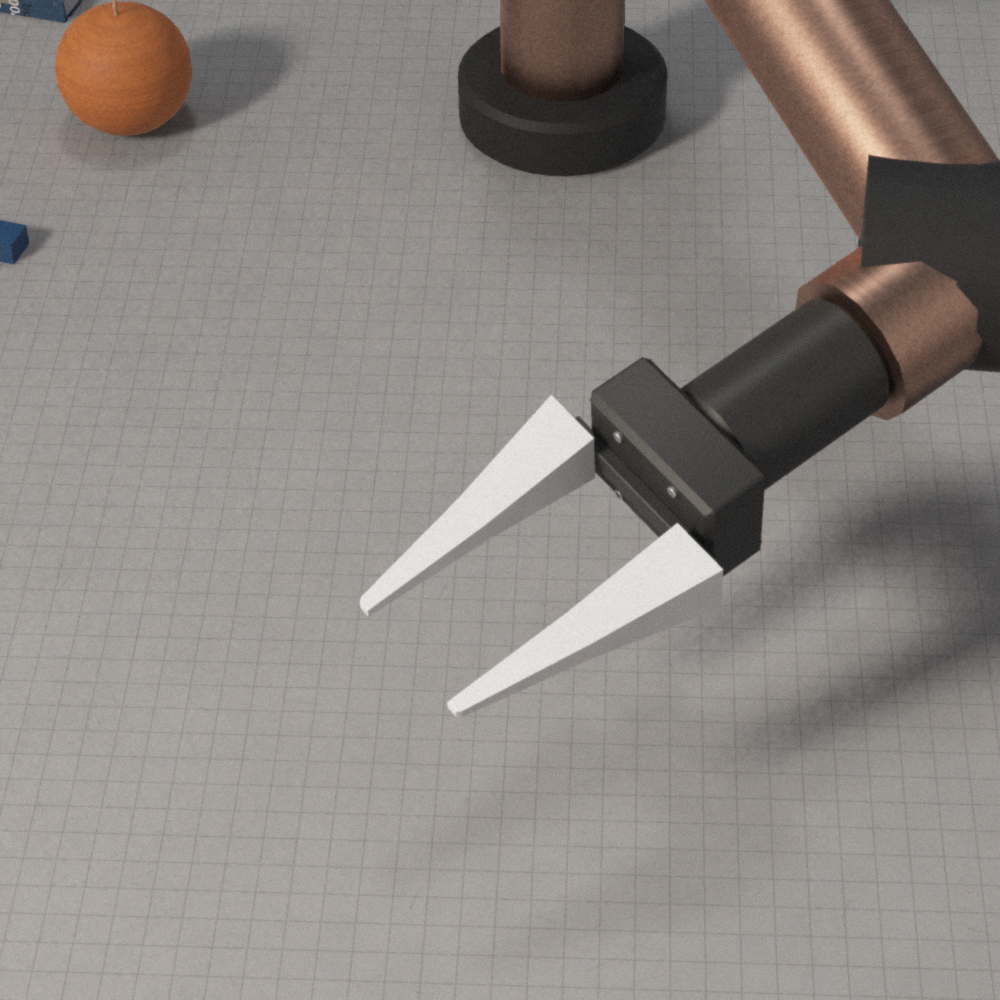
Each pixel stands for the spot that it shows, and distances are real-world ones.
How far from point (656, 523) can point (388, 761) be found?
16.6cm

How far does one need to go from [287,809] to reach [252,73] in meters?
0.552

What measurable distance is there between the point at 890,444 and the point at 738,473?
25.4cm

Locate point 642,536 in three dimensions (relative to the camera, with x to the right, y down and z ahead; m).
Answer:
(0.067, 0.017, 1.180)

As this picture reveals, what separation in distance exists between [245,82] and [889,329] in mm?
559

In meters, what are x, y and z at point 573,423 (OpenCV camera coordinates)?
(0.030, -0.031, 1.023)

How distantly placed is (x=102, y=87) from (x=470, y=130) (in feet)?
0.665

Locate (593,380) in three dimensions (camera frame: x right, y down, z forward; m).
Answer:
(0.047, -0.060, 1.262)

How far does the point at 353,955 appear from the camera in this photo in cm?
101.0

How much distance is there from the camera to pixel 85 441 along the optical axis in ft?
4.050

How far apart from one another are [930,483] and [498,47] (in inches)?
15.18

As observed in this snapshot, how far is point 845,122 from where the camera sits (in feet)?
3.533

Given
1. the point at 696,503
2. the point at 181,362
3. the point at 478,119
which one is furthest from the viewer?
the point at 478,119

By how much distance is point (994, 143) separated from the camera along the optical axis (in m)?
1.402

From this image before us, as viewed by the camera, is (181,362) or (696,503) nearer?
(696,503)

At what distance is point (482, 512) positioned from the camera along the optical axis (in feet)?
3.319

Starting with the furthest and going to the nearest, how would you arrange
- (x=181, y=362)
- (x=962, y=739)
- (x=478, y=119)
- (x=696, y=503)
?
(x=478, y=119) → (x=181, y=362) → (x=962, y=739) → (x=696, y=503)

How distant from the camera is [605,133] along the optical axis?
1.367m

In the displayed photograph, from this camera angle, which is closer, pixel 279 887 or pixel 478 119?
pixel 279 887

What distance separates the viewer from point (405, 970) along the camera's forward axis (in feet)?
3.294

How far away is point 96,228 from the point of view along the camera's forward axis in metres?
1.359

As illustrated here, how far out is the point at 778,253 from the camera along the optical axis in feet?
4.375
